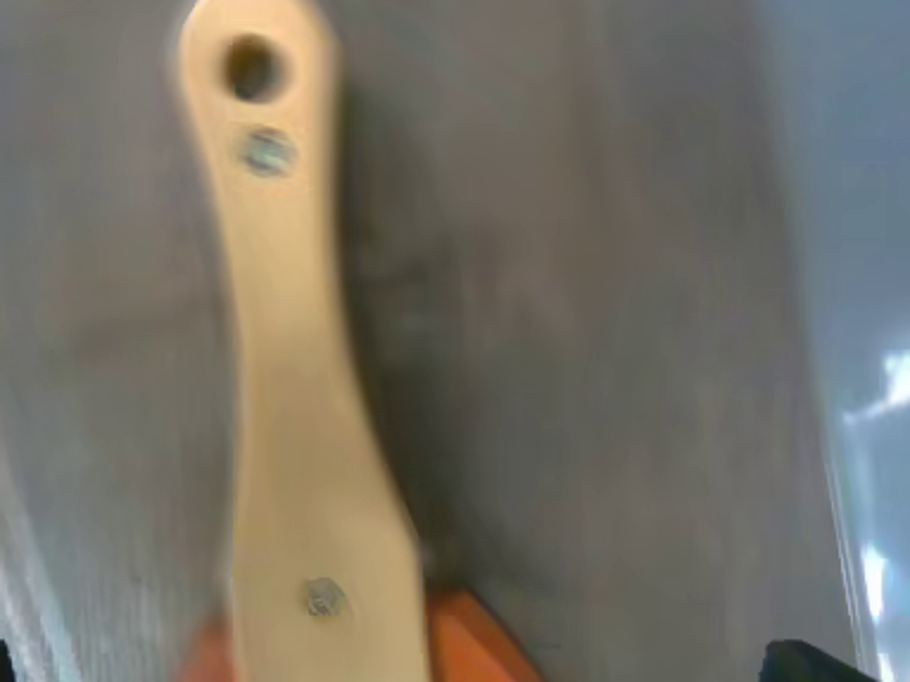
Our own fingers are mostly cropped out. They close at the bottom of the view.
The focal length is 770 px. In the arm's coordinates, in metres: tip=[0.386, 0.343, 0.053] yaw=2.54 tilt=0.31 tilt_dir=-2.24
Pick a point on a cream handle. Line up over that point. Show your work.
Cream handle: pixel (329, 626)
Spot straight below the gripper: (373, 577)
Error right in the picture: about -0.007 m
Error up in the picture: about -0.009 m
Picture right, in the arm's axes = (cos(yaw), sin(yaw)) = (cos(2.54), sin(2.54)) = (-0.824, 0.566)
Picture up, in the arm's axes = (-sin(yaw), cos(yaw)) = (-0.566, -0.824)
Move = error right * picture right + error up * picture up = -0.007 * (-0.824, 0.566) + (-0.009) * (-0.566, -0.824) = (0.011, 0.003) m
Goal = tip + move = (0.386, 0.343) + (0.011, 0.003) = (0.397, 0.346) m
Distance to move = sqrt(0.011^2 + 0.003^2) = 0.011 m
Lined up to begin with (within 0.02 m)? 0.011 < 0.02, so yes
